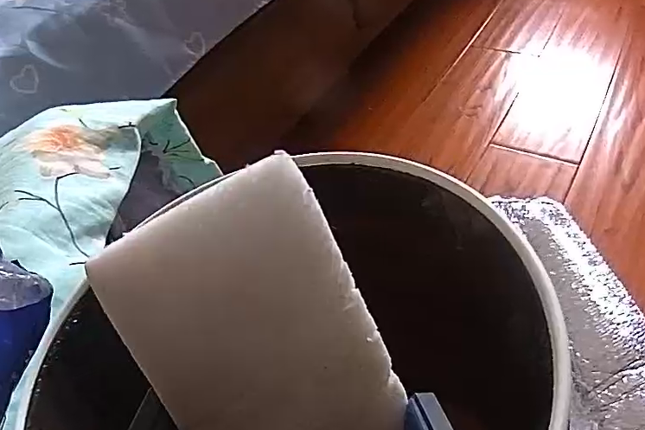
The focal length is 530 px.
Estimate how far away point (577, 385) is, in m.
0.35
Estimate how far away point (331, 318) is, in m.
0.11
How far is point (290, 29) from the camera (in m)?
0.87
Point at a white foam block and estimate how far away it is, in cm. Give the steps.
Position in the image: (237, 304)
Endpoints: (169, 412), (362, 300)
Span in the image = sqrt((362 - 169)**2 + (412 - 300)**2) = 223 px
Actual span ~ 4.6 cm
Distance = focal length * actual span / span in the image = 530 * 4.6 / 223 = 10.9 cm
